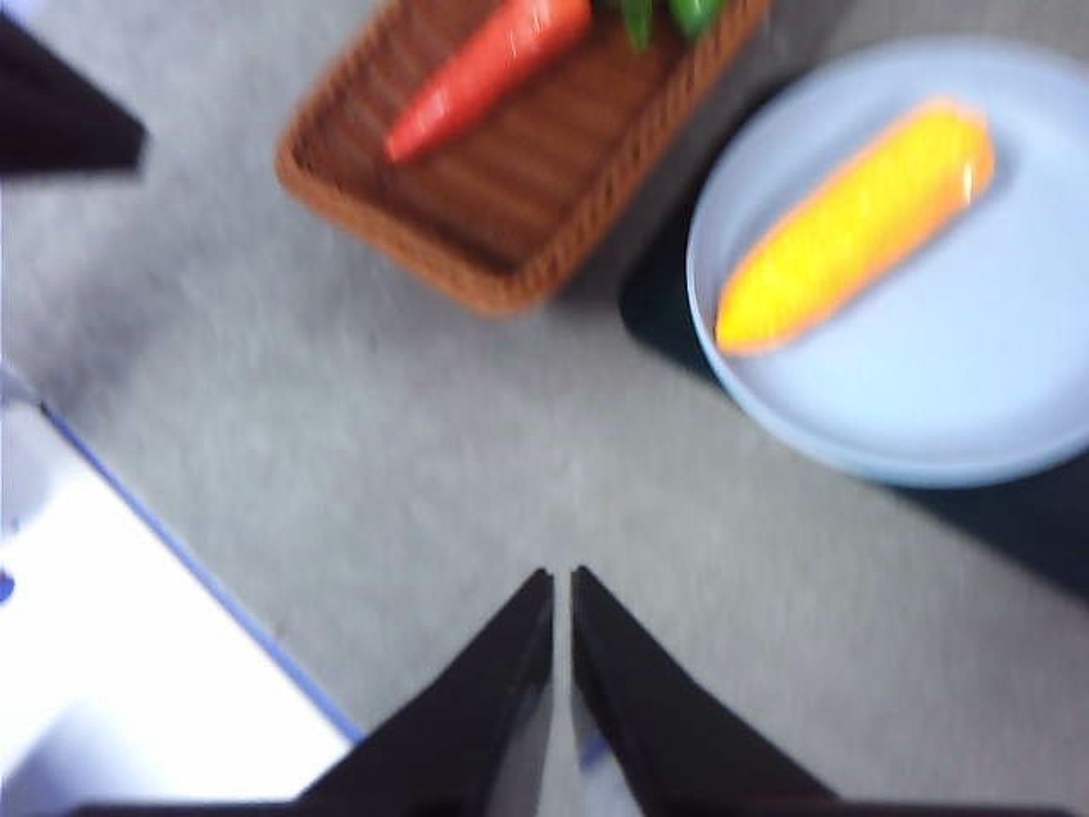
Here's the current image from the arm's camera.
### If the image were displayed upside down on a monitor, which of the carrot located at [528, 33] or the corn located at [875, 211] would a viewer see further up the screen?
The corn.

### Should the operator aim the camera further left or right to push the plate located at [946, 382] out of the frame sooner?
Left.

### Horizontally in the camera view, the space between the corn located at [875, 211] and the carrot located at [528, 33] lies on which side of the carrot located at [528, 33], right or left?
Right.

